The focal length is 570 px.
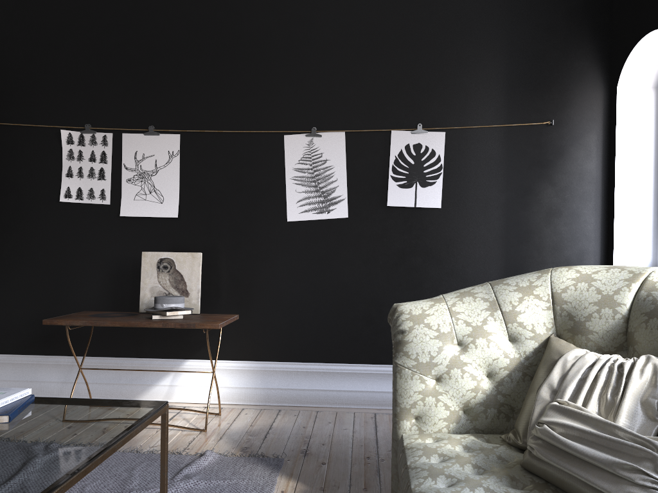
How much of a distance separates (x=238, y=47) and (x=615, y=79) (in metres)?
2.80

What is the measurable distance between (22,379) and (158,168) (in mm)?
1967

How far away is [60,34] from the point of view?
175 inches

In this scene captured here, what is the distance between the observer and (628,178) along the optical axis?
13.5 feet

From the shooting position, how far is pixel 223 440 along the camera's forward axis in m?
3.52

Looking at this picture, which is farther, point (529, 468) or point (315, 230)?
point (315, 230)

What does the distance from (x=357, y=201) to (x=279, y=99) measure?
99 cm

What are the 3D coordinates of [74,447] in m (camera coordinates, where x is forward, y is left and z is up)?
(1.73, 0.77, -0.58)

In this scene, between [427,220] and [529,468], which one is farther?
[427,220]

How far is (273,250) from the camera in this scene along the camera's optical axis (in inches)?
171

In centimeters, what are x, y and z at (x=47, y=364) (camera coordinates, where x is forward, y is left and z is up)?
(445, 220, -83)

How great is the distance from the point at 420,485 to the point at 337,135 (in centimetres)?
299

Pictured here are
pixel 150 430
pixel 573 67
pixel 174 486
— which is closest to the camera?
pixel 174 486

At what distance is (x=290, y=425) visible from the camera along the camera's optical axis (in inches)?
151

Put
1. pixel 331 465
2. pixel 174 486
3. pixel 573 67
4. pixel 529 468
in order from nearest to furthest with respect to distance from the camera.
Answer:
1. pixel 529 468
2. pixel 174 486
3. pixel 331 465
4. pixel 573 67

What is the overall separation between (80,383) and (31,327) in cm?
59

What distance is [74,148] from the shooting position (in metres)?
4.44

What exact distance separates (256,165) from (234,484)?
7.81 feet

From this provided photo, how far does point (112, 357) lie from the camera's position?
4.44 m

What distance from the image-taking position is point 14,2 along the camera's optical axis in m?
4.46

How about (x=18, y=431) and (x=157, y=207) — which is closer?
(x=18, y=431)

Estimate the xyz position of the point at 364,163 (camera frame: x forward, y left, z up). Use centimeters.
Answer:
(431, -27, 72)

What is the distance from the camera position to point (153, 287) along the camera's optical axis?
13.4 feet
